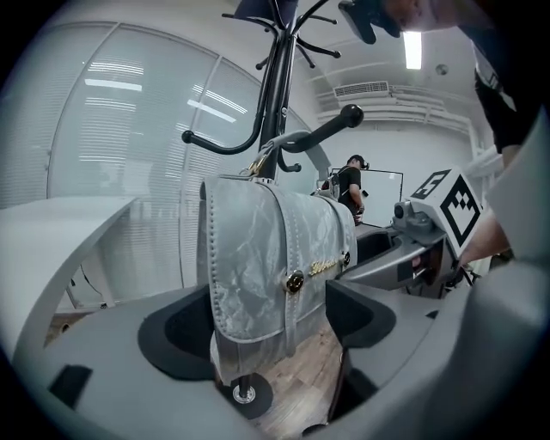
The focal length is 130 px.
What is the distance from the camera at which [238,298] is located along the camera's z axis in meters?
0.064

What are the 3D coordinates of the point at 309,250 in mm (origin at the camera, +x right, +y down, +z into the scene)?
(27, 23, 98)

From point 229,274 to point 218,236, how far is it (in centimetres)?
2.1

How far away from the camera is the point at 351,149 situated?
7.348 ft

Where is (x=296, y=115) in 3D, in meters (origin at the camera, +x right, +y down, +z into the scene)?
(0.356, -1.707, 1.749)

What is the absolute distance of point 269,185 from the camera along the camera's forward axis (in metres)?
0.108

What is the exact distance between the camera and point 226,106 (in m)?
0.970

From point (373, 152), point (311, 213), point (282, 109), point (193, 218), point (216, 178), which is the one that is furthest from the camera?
point (373, 152)

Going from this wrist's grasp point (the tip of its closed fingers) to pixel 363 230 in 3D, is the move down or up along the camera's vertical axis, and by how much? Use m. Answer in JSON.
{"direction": "down", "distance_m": 0.119}

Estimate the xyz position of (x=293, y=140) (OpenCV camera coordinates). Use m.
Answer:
(0.019, -0.085, 0.123)

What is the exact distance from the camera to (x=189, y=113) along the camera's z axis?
76.2 centimetres

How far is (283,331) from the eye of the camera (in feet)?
0.256

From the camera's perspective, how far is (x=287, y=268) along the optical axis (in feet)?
0.269

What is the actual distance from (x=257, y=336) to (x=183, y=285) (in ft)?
4.439

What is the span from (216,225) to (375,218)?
8.206 feet

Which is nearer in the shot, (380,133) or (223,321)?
(223,321)

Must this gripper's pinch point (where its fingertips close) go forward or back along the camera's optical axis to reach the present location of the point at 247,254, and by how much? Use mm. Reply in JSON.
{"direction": "back", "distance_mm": 40}

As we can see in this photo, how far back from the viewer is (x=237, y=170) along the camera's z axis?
1245mm

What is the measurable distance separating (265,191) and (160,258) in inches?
48.09

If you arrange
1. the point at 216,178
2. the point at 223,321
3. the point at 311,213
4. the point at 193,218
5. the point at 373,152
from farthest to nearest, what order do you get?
the point at 373,152 > the point at 193,218 > the point at 311,213 > the point at 216,178 > the point at 223,321

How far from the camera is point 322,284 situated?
107mm

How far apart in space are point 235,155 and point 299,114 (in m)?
1.507

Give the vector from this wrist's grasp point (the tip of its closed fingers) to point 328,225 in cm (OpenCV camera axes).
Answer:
(4.5, -4.9, 1.2)

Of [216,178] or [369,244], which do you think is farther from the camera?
[369,244]

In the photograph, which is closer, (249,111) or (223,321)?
(223,321)

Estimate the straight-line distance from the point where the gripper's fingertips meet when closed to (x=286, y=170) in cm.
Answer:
21.4

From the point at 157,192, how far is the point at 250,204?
110.7cm
